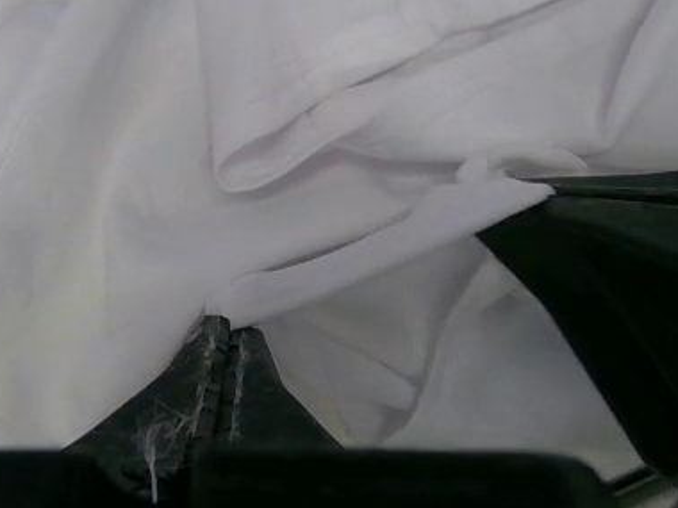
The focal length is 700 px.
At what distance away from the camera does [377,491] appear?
3.4 centimetres

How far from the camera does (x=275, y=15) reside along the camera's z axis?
24.3 cm

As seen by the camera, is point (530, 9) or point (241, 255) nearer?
point (241, 255)

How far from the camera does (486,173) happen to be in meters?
0.227

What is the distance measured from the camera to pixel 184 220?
0.742 ft

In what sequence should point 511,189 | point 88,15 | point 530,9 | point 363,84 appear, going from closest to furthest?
point 511,189, point 88,15, point 363,84, point 530,9

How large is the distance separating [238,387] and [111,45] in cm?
15.5

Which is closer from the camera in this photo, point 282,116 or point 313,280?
point 313,280

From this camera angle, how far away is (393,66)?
26.8 centimetres

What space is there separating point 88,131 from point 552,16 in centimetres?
19.4

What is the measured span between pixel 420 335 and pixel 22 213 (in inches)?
5.19

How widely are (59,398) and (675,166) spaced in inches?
9.13

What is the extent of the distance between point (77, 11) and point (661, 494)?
0.285 metres

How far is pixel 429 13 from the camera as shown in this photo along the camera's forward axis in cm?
27.9

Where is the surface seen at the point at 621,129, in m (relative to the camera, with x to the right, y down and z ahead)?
(0.102, -0.045, 0.267)

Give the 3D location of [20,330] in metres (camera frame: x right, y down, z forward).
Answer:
(-0.101, 0.024, 0.212)

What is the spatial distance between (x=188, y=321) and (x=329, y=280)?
0.053 m

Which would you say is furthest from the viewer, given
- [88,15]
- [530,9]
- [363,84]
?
[530,9]

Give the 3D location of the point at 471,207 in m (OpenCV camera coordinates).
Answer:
(0.033, -0.012, 0.181)

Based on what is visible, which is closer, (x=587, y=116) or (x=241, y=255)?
(x=241, y=255)

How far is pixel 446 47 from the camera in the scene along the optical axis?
0.277 m

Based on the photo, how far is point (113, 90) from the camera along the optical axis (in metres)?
0.221

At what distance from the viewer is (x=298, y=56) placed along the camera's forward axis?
0.807ft
